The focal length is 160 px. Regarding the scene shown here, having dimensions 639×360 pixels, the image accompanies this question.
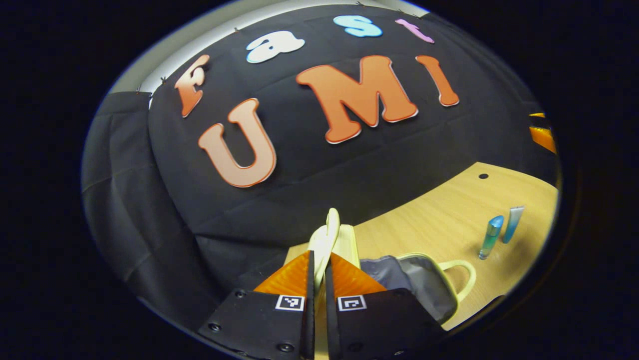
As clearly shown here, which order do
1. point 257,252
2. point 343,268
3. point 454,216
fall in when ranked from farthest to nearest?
point 257,252, point 454,216, point 343,268

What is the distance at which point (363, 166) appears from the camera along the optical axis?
61.9 centimetres

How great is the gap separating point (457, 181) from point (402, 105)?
499 mm

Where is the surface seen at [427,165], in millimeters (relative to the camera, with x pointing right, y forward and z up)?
(482, 594, 87)

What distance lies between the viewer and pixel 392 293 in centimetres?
6.2

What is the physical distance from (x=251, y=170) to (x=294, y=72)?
476 mm

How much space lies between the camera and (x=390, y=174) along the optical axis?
633 millimetres

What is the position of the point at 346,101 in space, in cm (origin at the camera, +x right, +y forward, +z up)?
(10.0, 51.4, 33.9)

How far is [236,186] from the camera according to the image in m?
0.628

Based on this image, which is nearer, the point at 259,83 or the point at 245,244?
the point at 259,83

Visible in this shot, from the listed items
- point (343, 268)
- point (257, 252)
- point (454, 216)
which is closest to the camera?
point (343, 268)

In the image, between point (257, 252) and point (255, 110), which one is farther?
point (257, 252)

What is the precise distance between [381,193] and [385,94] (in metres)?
0.478

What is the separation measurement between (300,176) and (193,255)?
0.749 metres

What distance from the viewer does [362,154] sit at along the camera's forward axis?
600 mm

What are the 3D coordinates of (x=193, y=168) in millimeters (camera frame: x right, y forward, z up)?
(-598, 587, 79)

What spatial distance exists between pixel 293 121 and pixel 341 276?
568 mm

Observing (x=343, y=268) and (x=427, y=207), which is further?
(x=427, y=207)

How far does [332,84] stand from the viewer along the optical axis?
0.486m

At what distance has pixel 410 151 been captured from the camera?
0.584 meters

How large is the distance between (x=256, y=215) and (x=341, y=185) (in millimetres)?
409

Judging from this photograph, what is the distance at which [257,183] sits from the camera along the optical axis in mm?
624

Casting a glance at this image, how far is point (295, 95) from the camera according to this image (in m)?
0.504
